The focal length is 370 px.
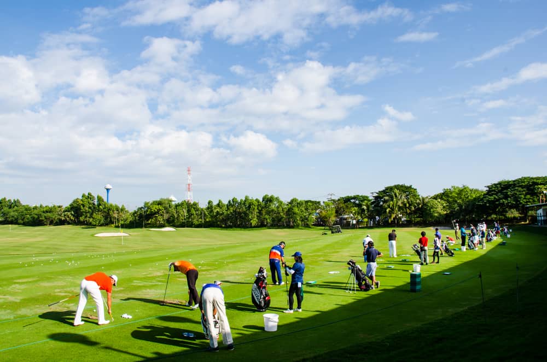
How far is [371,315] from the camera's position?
1225 cm

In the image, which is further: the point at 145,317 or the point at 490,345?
the point at 145,317

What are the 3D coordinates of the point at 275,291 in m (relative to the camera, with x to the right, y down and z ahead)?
(0.11, 4.88, 16.30)

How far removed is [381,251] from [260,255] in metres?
11.5

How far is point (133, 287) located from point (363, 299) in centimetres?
1015

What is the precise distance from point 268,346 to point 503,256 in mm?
23566

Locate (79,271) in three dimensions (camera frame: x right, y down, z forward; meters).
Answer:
(-11.16, 5.20, 21.12)

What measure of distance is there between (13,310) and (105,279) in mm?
4278

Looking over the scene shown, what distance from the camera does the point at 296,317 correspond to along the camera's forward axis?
12281 mm

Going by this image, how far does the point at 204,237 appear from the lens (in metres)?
63.2

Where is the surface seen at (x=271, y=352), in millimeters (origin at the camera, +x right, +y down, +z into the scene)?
(-61, 4234, 9086)

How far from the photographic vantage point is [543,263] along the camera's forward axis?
2175cm

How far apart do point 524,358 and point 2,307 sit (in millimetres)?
15843

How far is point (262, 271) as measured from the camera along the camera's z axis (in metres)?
13.1

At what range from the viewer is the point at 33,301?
1416 centimetres

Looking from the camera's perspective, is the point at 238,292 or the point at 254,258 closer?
the point at 238,292

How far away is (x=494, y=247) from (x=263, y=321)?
2926cm

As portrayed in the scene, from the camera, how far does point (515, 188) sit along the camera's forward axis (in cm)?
7900

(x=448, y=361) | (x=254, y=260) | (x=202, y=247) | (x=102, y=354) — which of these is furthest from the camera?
(x=202, y=247)

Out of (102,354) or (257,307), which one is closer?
(102,354)

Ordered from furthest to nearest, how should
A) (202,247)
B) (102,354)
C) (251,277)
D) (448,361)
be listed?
(202,247) > (251,277) > (102,354) > (448,361)

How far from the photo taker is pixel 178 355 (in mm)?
9047

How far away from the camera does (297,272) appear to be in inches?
505
